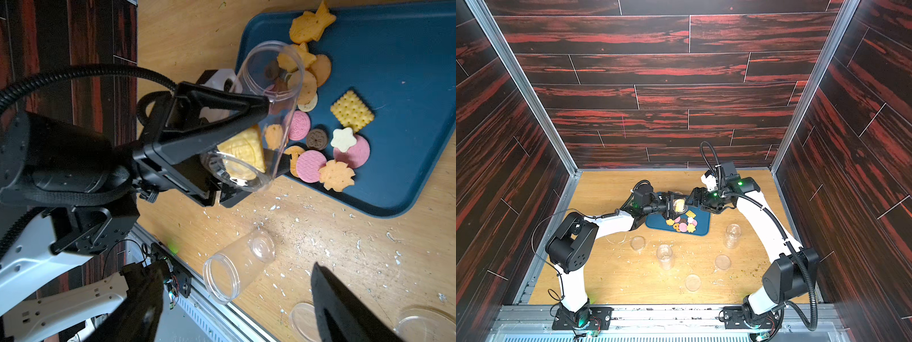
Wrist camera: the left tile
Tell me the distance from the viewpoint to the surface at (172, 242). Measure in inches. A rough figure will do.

Roughly 23 in.

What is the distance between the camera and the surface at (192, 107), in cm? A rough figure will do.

It's 14 cm away.

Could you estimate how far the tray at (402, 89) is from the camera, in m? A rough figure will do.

Close to 0.21 m.

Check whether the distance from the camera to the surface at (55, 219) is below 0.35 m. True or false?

true

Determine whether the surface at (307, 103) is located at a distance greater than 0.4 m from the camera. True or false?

false

